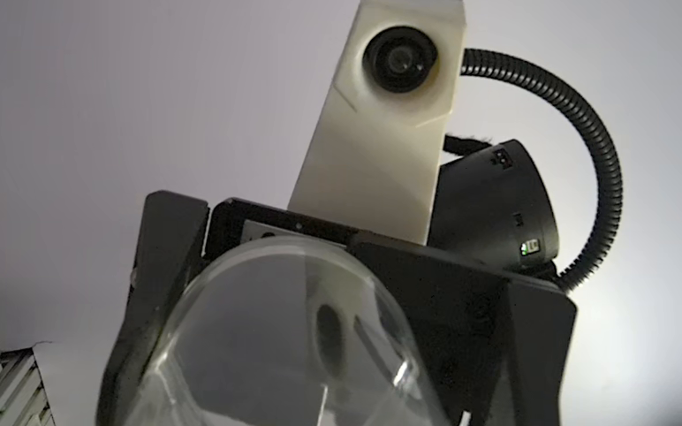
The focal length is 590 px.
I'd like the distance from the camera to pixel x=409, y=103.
About 15.6 cm from the camera.
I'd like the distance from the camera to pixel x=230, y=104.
About 67.8 cm from the camera.
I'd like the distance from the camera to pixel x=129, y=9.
About 63.4 cm from the camera.
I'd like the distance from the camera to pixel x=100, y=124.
About 66.3 cm from the camera.
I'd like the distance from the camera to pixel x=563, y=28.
About 70.2 cm from the camera.
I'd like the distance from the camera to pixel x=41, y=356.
About 73.5 cm from the camera.
